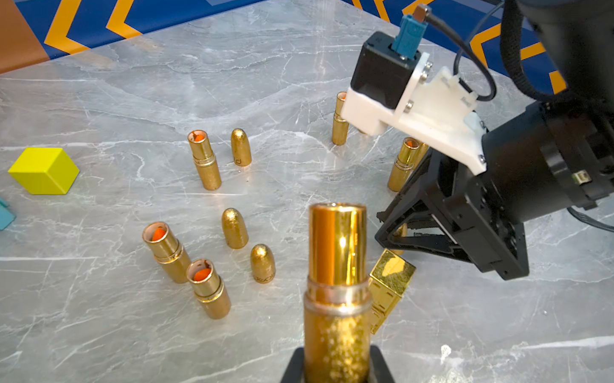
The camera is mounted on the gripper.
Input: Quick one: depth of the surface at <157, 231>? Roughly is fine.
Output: About 207 mm
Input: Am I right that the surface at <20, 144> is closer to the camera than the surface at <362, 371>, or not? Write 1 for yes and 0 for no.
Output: 0
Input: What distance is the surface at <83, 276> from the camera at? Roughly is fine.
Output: About 247 mm
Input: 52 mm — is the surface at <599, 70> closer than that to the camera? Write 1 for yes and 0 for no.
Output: 0
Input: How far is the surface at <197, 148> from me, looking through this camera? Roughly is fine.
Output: About 265 mm
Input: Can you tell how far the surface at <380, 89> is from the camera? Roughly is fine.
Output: About 161 mm
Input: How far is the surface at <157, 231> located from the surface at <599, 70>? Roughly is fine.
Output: About 243 mm
